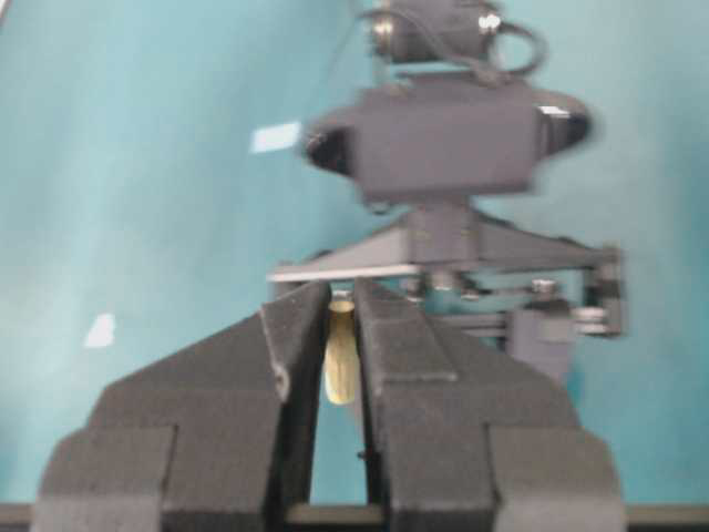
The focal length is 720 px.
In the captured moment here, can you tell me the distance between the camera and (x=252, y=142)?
0.445 meters

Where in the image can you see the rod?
[339,360]

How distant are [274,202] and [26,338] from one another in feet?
0.509

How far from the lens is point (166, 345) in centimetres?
37.9

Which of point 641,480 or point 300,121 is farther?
point 300,121

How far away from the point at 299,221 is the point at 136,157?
119 millimetres

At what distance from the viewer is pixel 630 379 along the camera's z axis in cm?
33.4

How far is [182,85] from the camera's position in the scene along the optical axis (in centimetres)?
47.7

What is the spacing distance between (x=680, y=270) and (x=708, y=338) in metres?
0.038

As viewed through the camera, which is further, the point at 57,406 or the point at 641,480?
the point at 57,406

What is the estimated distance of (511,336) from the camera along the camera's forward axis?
294 mm

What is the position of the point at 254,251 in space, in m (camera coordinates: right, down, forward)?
(-0.054, -0.014, 0.404)

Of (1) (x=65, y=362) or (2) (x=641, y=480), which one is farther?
(1) (x=65, y=362)

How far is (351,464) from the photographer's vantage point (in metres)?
0.335

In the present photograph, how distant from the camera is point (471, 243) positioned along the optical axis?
301mm

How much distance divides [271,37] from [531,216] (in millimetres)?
223

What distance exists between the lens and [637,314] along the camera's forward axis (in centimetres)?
35.2

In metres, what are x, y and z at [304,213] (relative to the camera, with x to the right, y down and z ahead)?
(-0.026, -0.036, 0.413)
